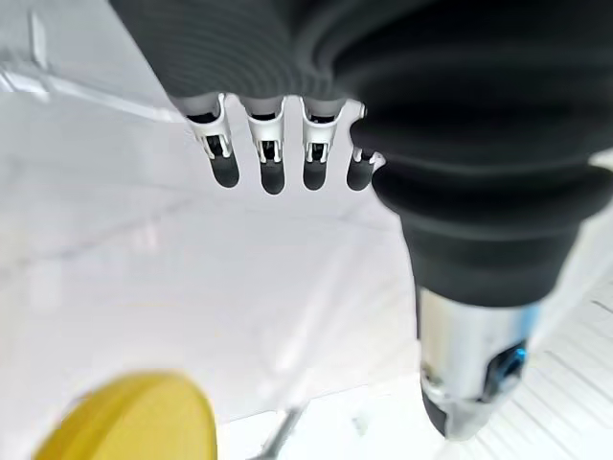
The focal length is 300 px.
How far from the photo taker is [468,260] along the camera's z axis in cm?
6.1

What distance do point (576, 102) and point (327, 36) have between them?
4.2 cm

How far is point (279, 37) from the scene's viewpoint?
5.7 cm

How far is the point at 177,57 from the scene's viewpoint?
69 mm

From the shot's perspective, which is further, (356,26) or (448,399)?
(448,399)

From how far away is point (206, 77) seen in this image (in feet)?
0.253

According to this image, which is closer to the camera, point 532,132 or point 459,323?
point 532,132

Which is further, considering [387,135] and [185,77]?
[185,77]

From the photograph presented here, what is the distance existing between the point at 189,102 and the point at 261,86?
1.82 inches

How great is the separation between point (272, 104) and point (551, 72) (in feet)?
0.377

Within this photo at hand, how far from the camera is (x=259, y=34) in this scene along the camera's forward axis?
58mm

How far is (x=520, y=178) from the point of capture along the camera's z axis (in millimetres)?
51

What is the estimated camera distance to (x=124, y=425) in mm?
171

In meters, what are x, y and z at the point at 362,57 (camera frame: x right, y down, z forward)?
(0.009, -0.034, 0.054)

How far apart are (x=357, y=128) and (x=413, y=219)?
2.3 cm

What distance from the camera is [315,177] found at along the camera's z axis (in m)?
0.230

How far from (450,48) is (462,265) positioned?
0.039 meters

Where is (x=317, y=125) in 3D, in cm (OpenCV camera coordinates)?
(0.3, -6.1, 14.9)

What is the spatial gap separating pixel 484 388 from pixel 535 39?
0.077 meters

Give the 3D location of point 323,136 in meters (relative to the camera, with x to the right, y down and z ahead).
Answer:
(0.007, -0.059, 0.160)

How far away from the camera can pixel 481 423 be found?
0.312 ft
